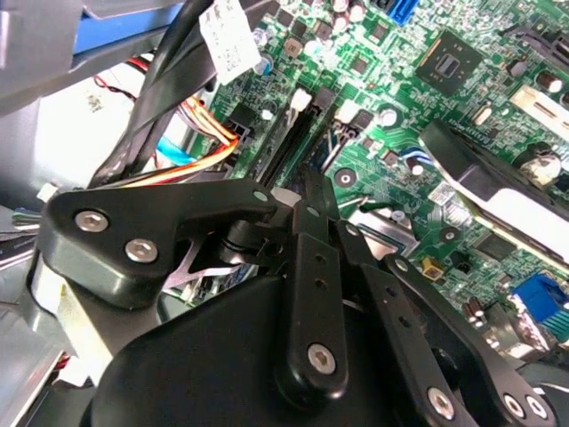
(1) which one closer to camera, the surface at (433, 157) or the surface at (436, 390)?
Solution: That would be the surface at (436, 390).
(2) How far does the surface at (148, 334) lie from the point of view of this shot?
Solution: I'd estimate 63 millimeters.
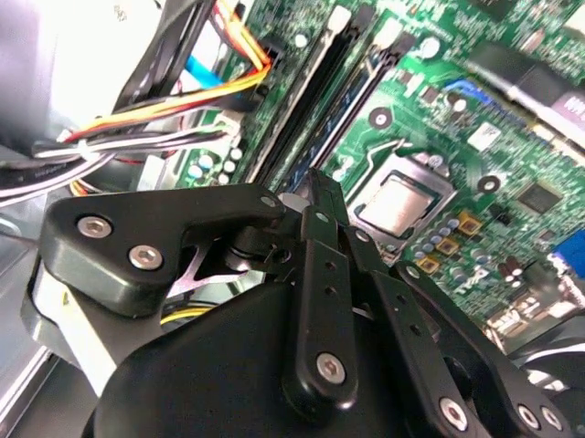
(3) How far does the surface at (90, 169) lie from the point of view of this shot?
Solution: I'd estimate 161 millimeters.
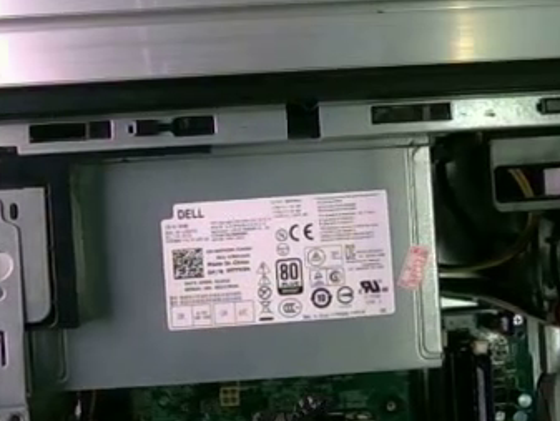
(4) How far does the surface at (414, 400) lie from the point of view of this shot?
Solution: I'd estimate 375 millimeters.
